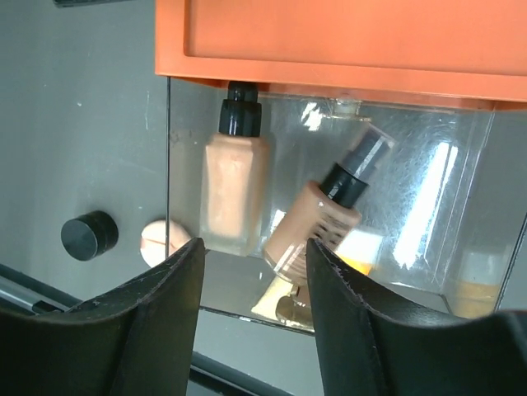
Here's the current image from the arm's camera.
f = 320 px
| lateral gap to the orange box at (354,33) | right 38 mm |
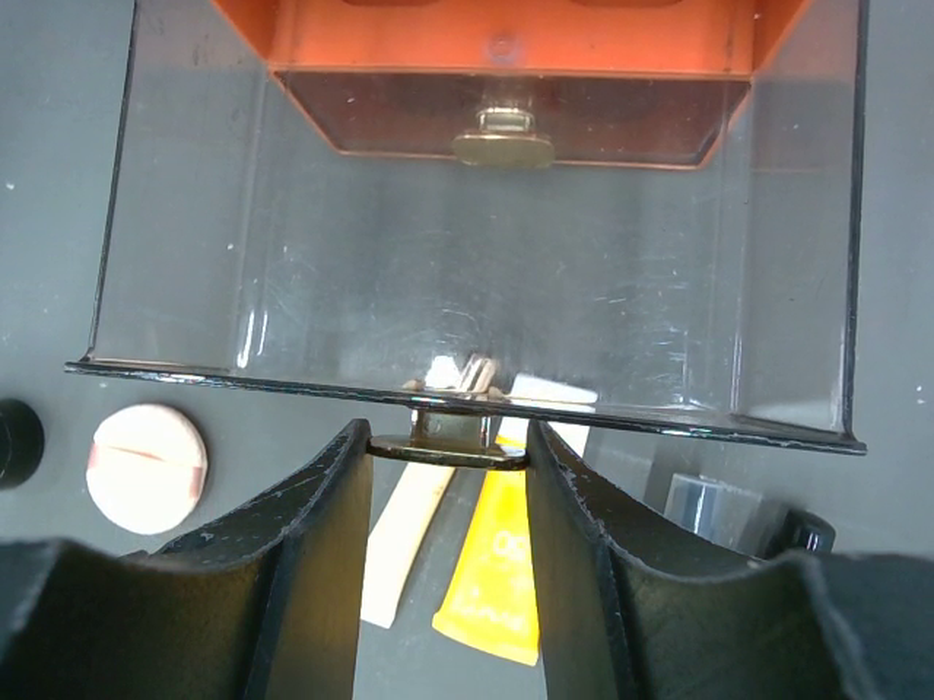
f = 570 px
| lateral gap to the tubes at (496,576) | right 16 mm |
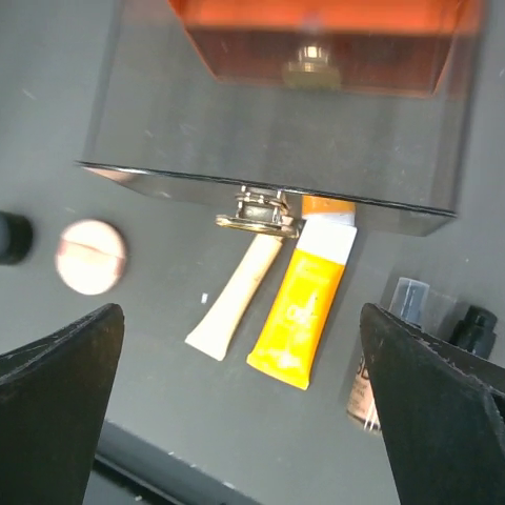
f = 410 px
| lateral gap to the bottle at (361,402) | right 71 mm |
